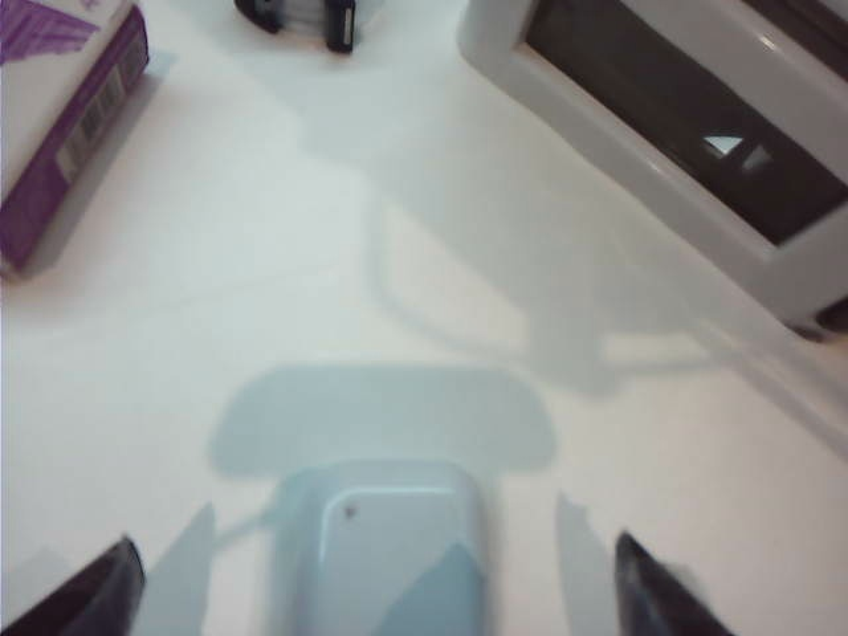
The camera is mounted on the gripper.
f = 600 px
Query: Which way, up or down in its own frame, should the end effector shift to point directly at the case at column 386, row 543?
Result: Down.
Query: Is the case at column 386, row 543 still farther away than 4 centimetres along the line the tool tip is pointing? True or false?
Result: False.
